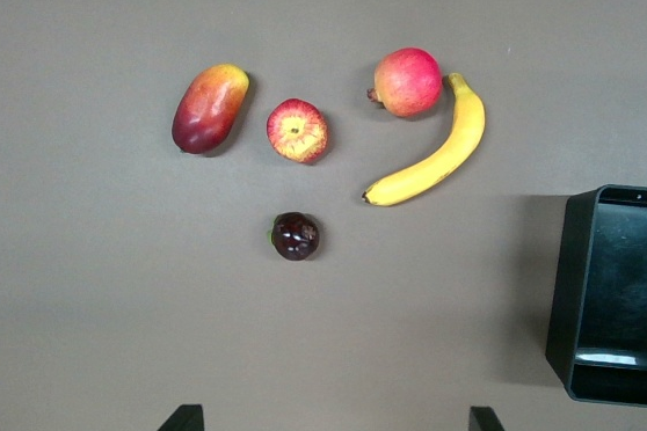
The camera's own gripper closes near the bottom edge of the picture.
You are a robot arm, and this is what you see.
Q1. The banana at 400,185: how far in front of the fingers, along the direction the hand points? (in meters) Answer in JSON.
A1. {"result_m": 0.396}

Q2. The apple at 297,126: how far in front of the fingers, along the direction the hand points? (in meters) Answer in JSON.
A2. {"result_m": 0.371}

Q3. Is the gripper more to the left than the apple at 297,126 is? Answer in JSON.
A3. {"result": false}

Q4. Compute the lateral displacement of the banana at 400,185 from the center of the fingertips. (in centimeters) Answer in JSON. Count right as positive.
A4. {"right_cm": 5.4}

